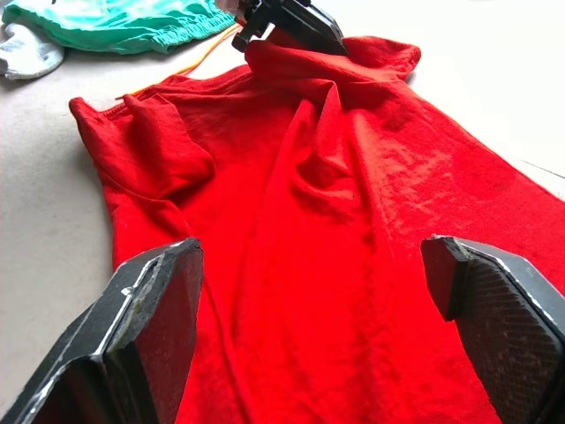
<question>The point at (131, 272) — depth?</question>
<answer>7.2 centimetres.</answer>
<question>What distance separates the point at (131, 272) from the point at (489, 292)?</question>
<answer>7.5 centimetres.</answer>
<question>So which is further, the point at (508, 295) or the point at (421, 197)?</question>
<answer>The point at (421, 197).</answer>
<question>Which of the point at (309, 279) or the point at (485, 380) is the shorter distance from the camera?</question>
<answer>The point at (485, 380).</answer>
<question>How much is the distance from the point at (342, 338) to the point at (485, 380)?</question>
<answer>9.0 centimetres.</answer>
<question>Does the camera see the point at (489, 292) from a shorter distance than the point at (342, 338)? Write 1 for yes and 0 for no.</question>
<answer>1</answer>
